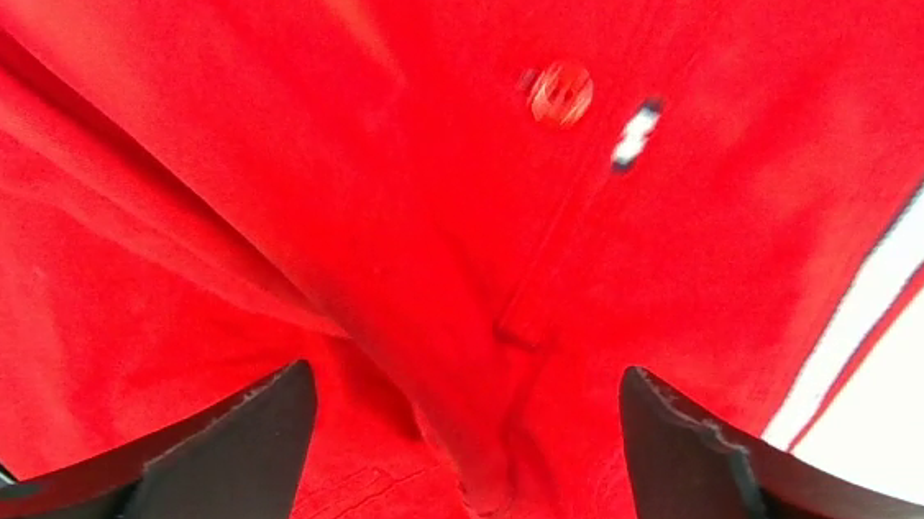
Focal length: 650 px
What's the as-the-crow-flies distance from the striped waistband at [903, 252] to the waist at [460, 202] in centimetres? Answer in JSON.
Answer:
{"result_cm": 12.8}
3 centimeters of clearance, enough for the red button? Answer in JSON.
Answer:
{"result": true}
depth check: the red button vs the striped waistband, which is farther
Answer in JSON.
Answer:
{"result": "striped waistband"}
